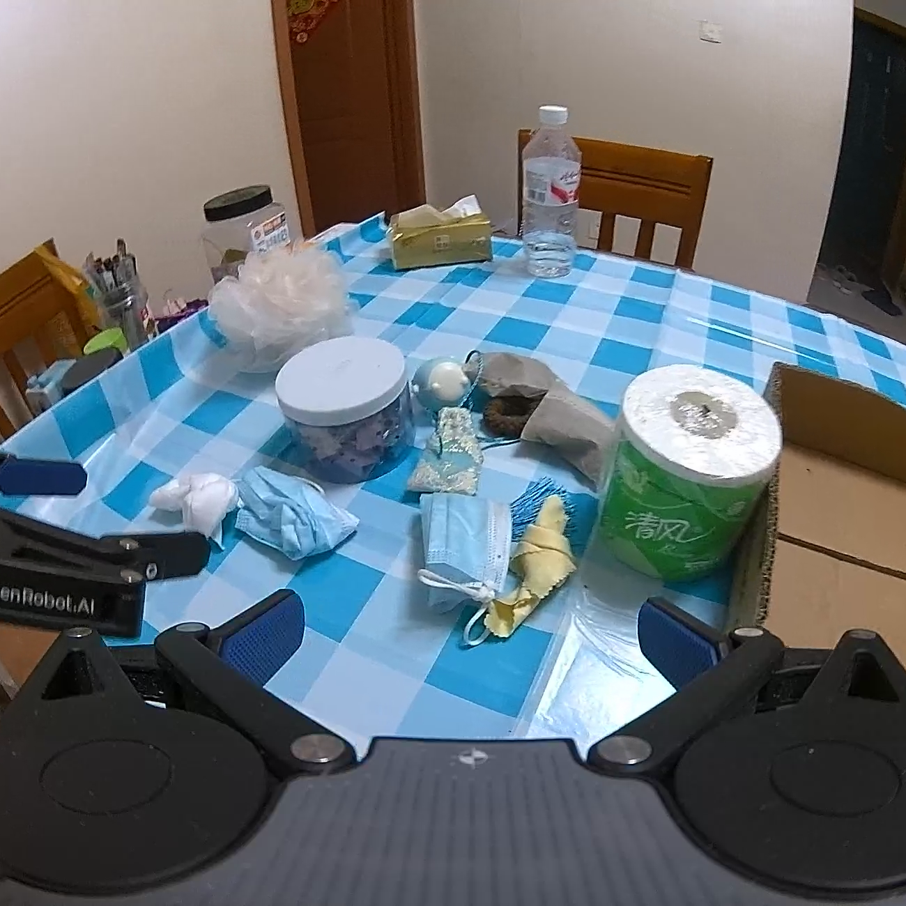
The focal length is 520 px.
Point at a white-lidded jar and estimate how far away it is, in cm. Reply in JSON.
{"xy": [345, 407], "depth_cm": 32.9}
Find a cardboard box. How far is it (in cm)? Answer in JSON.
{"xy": [887, 520], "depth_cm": 31.0}
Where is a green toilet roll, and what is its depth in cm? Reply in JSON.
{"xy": [697, 442], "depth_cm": 25.4}
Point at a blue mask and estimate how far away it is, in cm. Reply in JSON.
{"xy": [287, 514], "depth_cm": 31.3}
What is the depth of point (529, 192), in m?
0.543
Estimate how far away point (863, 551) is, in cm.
29.4
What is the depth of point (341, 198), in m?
2.082
